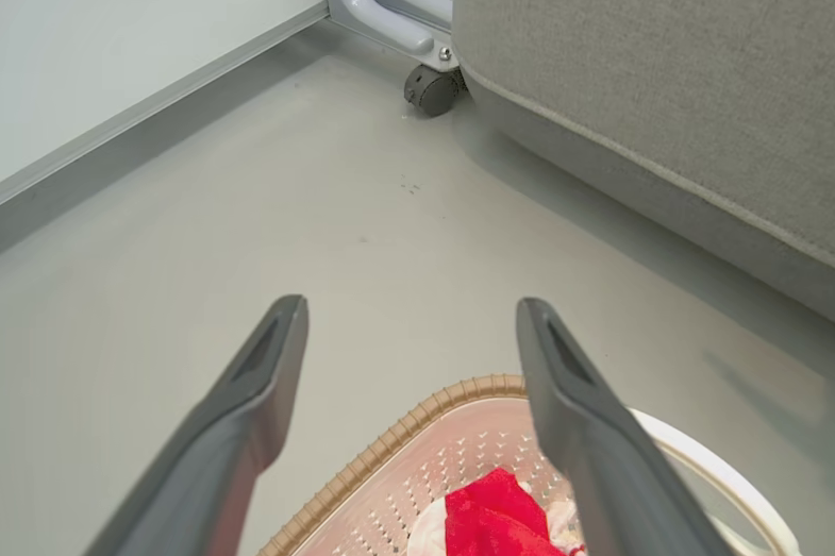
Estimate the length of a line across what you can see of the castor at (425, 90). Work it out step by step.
True size ≈ 6.0 cm
Endpoints: (404, 88), (457, 95)
Size in pixels = √((457 − 404)² + (95 − 88)²) = 53 px
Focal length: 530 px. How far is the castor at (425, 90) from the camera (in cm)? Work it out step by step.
Distance from the camera = focal length × true size ÷ size in pixels = 530 × 6.0 ÷ 53 = 60.0 cm
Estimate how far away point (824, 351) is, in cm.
40.3
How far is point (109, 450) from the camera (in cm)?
39.0
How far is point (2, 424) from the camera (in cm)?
40.5
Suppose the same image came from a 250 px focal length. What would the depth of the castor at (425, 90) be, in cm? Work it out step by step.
Distance from the camera = focal length × true size ÷ size in pixels = 250 × 6.0 ÷ 53 = 28.3 cm
